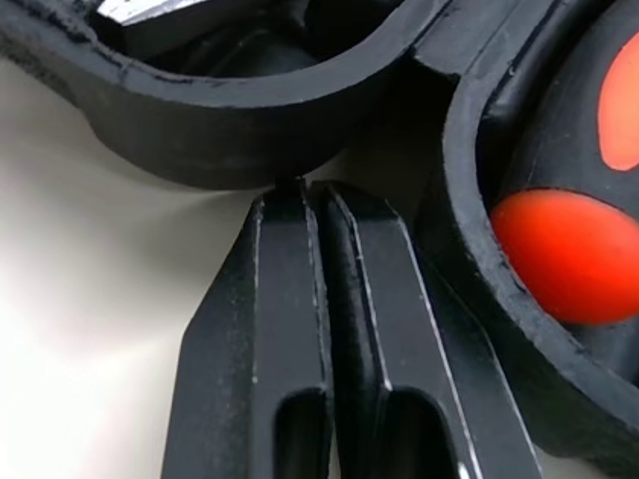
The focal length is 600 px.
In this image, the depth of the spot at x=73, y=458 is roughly 0.08 m.
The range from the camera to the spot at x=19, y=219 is 0.10 m.
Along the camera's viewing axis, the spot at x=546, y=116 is 0.08 m out.
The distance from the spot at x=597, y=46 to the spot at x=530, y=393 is 0.05 m.
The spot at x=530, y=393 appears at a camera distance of 0.07 m.
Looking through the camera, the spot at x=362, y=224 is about 0.07 m away.
